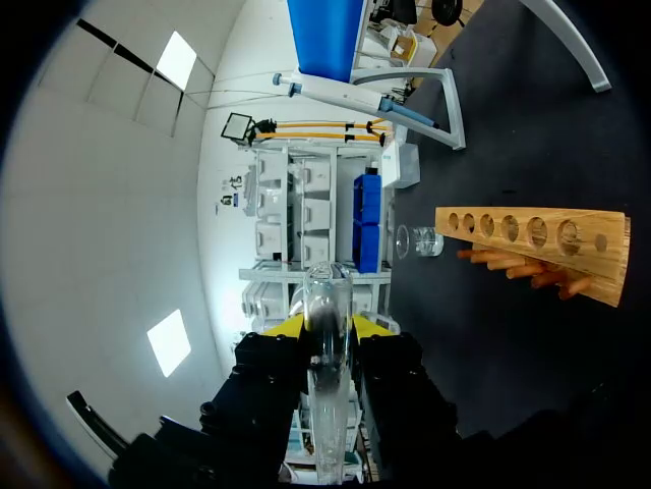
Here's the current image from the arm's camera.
Behind the test tube near [328, 307], at a greater camera distance, sits pixel [213, 320], by 243 cm.
Between pixel [495, 301] and pixel [219, 363], the one lying at greater depth is pixel [219, 363].
Pixel [210, 237] sits 239 cm from the camera.
Of the pair pixel [262, 191] and pixel [225, 264], the one farther out is pixel [225, 264].
The z-distance from the camera to pixel [253, 386] is 7 cm.
